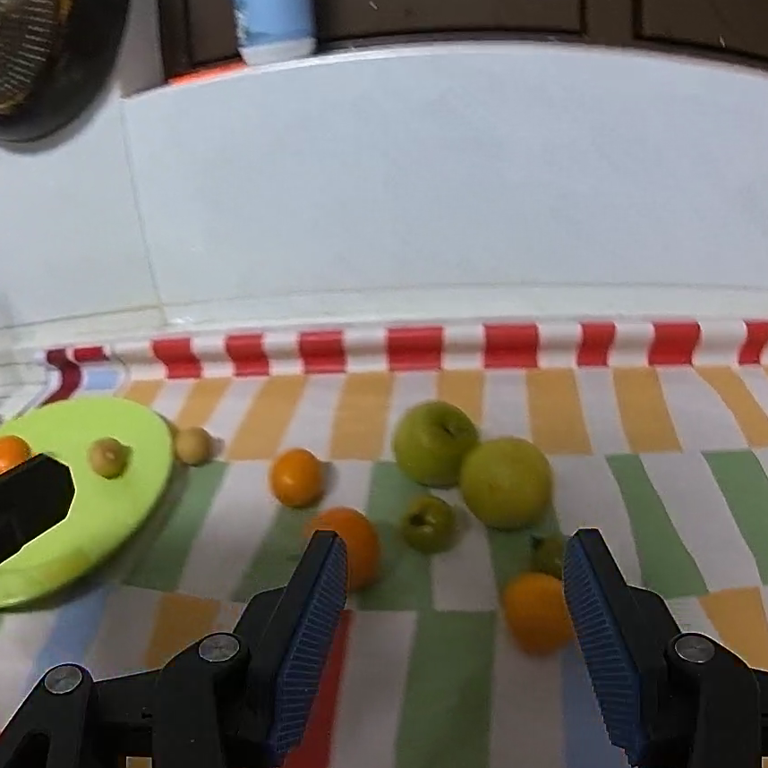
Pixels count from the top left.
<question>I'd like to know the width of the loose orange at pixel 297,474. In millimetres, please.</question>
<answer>36 millimetres</answer>
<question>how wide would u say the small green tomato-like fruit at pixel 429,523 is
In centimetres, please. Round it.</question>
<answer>3 centimetres</answer>
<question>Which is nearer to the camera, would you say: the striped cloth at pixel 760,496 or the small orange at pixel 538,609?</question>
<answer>The small orange</answer>
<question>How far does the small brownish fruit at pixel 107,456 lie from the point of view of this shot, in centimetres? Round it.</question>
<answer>32 centimetres</answer>
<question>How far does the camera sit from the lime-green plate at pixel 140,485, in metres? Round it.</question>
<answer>0.31 metres</answer>
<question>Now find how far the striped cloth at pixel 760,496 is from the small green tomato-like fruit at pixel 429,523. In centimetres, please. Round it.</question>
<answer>21 centimetres</answer>
